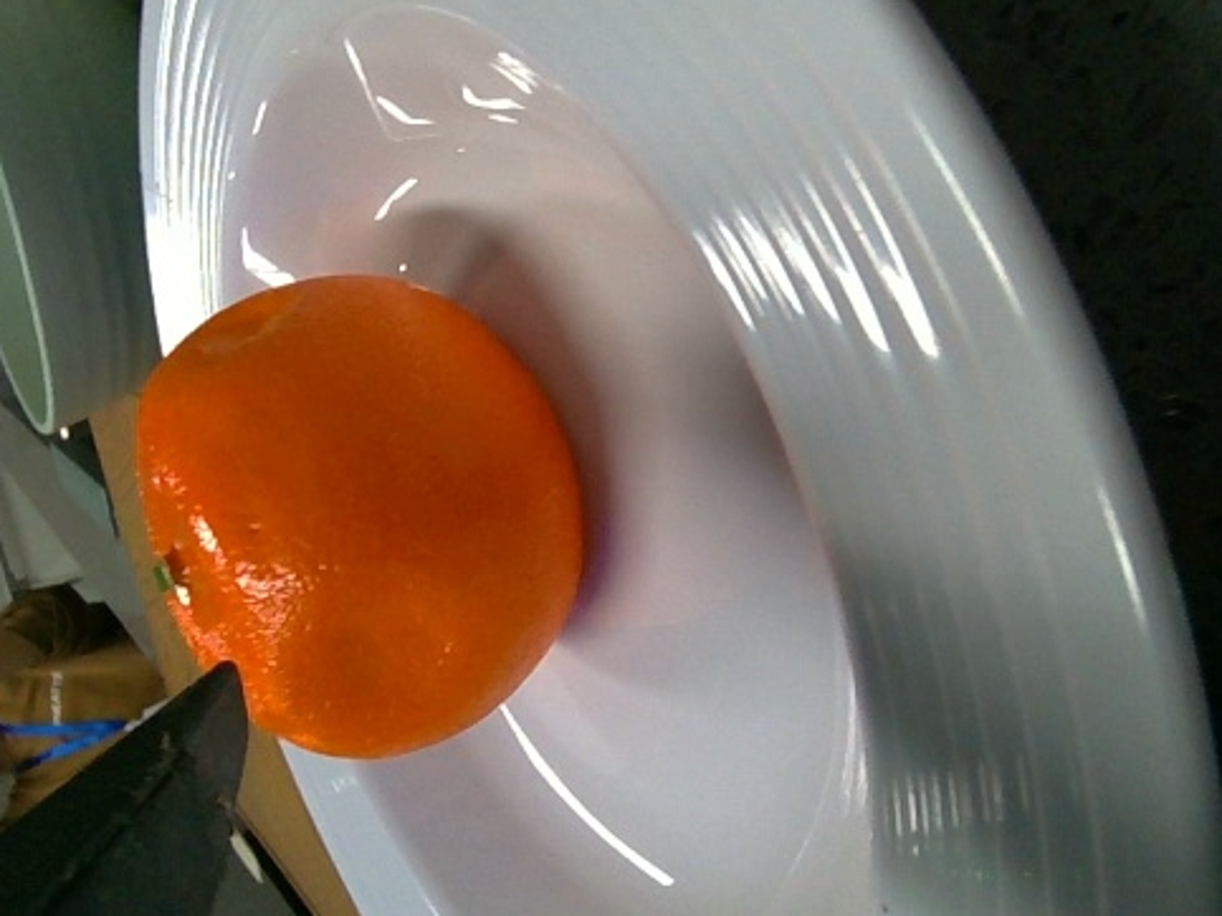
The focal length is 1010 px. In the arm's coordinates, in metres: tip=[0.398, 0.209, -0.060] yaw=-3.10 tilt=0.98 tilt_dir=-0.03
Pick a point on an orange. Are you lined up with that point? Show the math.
Orange: pixel (360, 476)
Where the gripper would land if lowered straight down: (835, 599)
Gap right in the picture ≈ -0.048 m
Gap up in the picture ≈ 0.005 m
Picture right, in the arm's axes = (cos(yaw), sin(yaw)) = (cos(-3.10), sin(-3.10)) = (-0.999, -0.042)
Picture up, in the arm's axes = (-sin(yaw), cos(yaw)) = (0.042, -0.999)
Move = gap right × picture right + gap up × picture up = -0.048 × (-0.999, -0.042) + 0.005 × (0.042, -0.999) = (0.048, -0.003) m
New position = tip + move = (0.398, 0.209) + (0.048, -0.003) = (0.446, 0.206) m
Length of the move = √(0.048² + (-0.003)²) = 0.048 m
Lined up (within 0.02 m)? 0.048 ≥ 0.02, so no
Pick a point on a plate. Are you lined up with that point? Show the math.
Plate: pixel (669, 881)
Where the gripper would land if lowered straight down: (835, 599)
Gap right in the picture ≈ -0.019 m
Gap up in the picture ≈ -0.062 m
Picture right, in the arm's axes = (cos(yaw), sin(yaw)) = (cos(-3.10), sin(-3.10)) = (-0.999, -0.042)
Picture up, in the arm's axes = (-sin(yaw), cos(yaw)) = (0.042, -0.999)
Move = gap right × picture right + gap up × picture up = -0.019 × (-0.999, -0.042) + (-0.062) × (0.042, -0.999) = (0.016, 0.063) m
New position = tip + move = (0.398, 0.209) + (0.016, 0.063) = (0.414, 0.272) m
Length of the move = √(0.016² + 0.063²) = 0.065 m
Lined up (within 0.02 m)? 0.065 ≥ 0.02, so no
